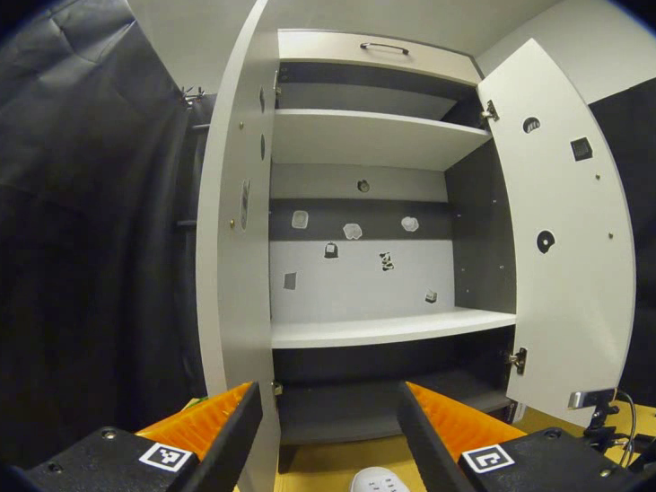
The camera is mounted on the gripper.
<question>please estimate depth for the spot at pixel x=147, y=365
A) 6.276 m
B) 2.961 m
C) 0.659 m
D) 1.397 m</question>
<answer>C)</answer>
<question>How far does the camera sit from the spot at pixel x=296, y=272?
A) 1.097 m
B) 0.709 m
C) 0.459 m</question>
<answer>B)</answer>
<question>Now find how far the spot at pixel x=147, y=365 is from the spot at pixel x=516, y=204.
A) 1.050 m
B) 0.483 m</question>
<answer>A)</answer>
